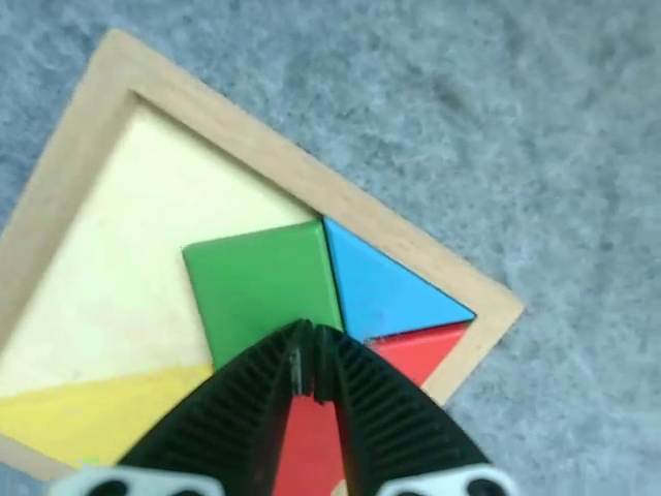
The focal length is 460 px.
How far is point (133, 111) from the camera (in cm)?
11.0
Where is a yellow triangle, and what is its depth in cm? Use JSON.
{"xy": [81, 424], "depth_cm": 12.6}
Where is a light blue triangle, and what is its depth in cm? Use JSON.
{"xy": [386, 300], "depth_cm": 12.0}
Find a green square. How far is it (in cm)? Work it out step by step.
Pixel: (264, 279)
Edges: (199, 308), (332, 270)
Size in pixels = √((332 − 199)² + (308 − 270)²) = 138 px
Physical size ≈ 3.5 cm
Distance from the camera = focal length × physical size ÷ size in pixels = 460 × 3.5 ÷ 138 = 11.7 cm
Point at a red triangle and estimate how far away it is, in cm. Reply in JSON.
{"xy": [311, 470], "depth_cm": 13.4}
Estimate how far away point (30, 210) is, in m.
0.111
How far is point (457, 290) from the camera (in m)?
0.121
